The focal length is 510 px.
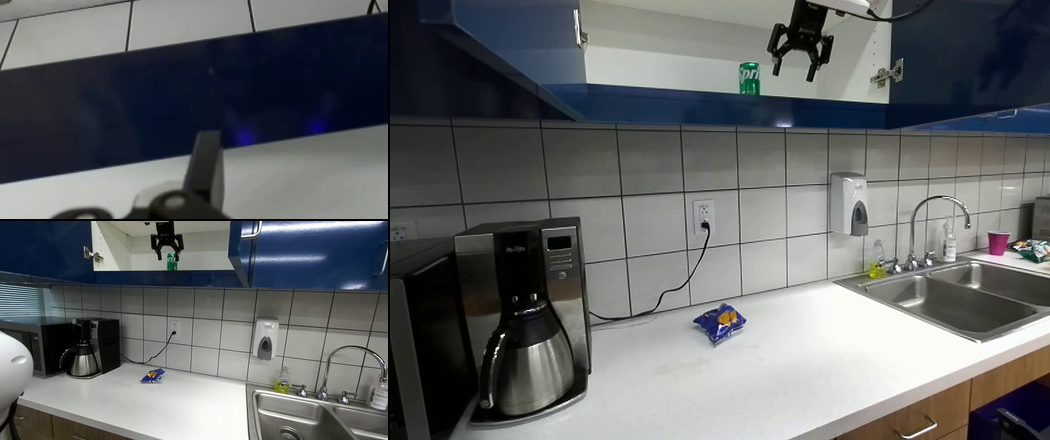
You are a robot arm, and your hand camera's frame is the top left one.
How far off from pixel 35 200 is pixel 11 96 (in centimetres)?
5.6

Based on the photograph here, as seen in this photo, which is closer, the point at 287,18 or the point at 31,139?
the point at 31,139

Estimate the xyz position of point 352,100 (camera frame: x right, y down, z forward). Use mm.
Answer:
(67, -4, 212)

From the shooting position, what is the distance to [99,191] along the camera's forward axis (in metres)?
0.22

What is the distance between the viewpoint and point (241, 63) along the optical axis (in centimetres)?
24.0

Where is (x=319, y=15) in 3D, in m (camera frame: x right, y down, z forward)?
(0.200, -0.149, 0.795)

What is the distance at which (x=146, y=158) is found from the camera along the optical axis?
8.41 inches

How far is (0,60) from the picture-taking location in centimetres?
86.6

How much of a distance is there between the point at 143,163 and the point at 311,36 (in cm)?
10.1

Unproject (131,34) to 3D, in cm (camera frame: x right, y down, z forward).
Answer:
(-9.9, -12.2, 85.0)

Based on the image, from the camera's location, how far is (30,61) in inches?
33.66

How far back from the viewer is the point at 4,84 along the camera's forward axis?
0.26 m

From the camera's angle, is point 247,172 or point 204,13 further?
point 204,13

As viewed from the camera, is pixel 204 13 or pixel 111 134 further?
pixel 204 13

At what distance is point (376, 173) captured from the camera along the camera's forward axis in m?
0.22

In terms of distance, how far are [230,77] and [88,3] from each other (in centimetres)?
73.2

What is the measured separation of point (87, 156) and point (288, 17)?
641mm

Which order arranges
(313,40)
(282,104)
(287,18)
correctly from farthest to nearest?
1. (287,18)
2. (313,40)
3. (282,104)

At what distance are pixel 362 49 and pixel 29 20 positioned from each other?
2.607ft

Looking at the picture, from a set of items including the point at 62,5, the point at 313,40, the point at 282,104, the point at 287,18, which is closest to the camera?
the point at 282,104

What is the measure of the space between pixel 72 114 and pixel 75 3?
722 millimetres

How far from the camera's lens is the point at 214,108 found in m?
0.22

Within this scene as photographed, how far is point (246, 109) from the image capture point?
0.721 feet
